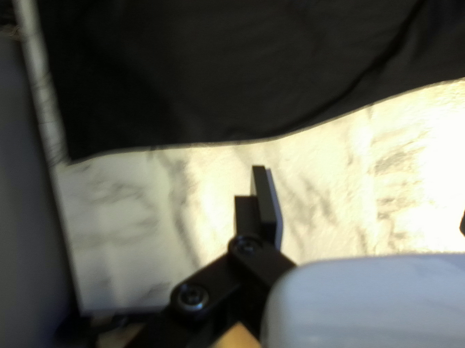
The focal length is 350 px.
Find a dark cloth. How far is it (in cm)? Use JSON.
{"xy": [180, 72], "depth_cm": 47.3}
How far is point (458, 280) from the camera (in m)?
0.071
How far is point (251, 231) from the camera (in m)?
0.114
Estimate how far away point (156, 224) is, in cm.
52.5
